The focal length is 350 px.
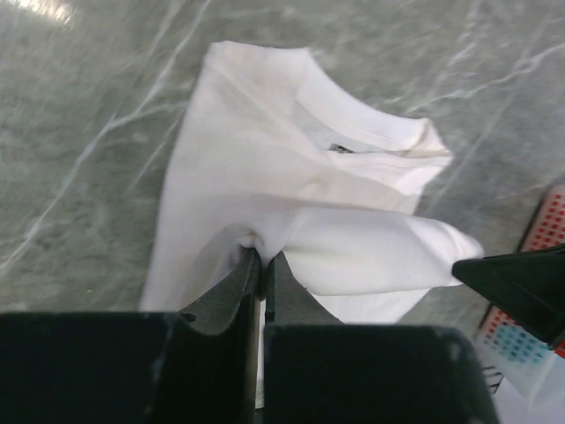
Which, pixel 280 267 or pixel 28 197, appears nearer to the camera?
pixel 280 267

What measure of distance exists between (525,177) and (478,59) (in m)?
0.217

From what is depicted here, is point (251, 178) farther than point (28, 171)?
Yes

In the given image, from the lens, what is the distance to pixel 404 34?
27.2 centimetres

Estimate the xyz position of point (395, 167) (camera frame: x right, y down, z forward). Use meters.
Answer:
(0.100, -0.041, 0.300)

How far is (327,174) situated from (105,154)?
0.154 meters

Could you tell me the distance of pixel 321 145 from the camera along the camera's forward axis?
25.7cm

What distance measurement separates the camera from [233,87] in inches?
8.37

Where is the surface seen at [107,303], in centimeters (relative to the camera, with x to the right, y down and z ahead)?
(-11.1, 5.7, 22.0)

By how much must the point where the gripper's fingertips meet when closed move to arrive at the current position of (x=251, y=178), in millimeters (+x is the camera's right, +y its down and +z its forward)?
(-15, -42, 86)

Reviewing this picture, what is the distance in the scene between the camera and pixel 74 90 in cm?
17.4

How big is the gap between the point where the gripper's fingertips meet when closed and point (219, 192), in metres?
0.091

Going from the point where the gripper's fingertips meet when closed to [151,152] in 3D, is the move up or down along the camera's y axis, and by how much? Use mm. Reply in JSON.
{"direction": "up", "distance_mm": 54}

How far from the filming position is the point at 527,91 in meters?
0.393

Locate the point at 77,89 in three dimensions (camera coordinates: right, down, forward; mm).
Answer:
(-104, -63, 174)

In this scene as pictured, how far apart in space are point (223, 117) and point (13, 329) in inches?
7.76

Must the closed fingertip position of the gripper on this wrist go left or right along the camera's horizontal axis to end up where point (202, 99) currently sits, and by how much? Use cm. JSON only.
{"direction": "left", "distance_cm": 4.1}

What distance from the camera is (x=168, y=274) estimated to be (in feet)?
0.751

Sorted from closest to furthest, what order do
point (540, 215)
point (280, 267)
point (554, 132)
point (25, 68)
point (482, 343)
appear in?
point (280, 267), point (25, 68), point (554, 132), point (540, 215), point (482, 343)

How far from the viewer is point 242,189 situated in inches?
9.19

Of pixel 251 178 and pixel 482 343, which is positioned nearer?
pixel 251 178

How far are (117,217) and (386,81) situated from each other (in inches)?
8.86

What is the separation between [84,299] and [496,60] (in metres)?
0.419

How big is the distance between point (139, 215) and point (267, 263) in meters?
0.121

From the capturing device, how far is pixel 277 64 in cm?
22.4

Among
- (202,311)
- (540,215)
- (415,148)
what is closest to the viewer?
(202,311)

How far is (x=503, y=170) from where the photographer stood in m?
0.424
